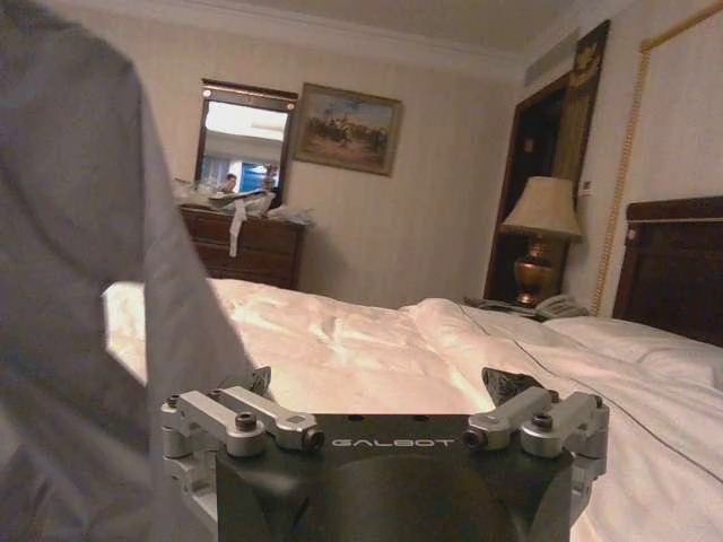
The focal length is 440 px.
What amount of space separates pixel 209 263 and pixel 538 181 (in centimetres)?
223.5

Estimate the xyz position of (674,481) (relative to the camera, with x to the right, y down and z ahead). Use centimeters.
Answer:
(35.7, 23.3, 49.1)

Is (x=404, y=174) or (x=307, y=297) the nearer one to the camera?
(x=307, y=297)

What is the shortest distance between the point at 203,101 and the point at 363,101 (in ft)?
4.191

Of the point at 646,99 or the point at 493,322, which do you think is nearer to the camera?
the point at 493,322

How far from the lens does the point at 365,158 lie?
368.8 cm

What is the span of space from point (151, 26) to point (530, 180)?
3136 millimetres

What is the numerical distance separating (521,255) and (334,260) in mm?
1530

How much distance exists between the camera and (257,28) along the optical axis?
353.0cm

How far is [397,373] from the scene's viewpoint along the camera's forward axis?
87.8 cm

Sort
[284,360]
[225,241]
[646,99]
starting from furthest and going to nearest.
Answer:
[225,241] > [646,99] > [284,360]

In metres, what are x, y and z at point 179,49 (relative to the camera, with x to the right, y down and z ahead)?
(-1.419, -1.805, 3.507)

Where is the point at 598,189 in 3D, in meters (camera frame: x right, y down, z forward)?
(1.314, -0.464, 2.387)

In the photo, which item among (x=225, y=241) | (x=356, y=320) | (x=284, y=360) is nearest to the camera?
(x=284, y=360)

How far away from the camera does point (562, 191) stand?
7.757ft

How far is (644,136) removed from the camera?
2.075 m

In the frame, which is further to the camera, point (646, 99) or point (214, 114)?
point (214, 114)

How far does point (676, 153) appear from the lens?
6.125ft

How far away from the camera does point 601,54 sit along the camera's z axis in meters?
2.521

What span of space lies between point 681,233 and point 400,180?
230.5cm

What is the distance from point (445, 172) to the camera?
375.2cm

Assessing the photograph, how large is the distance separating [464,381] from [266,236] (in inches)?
99.42

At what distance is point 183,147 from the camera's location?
3.587m
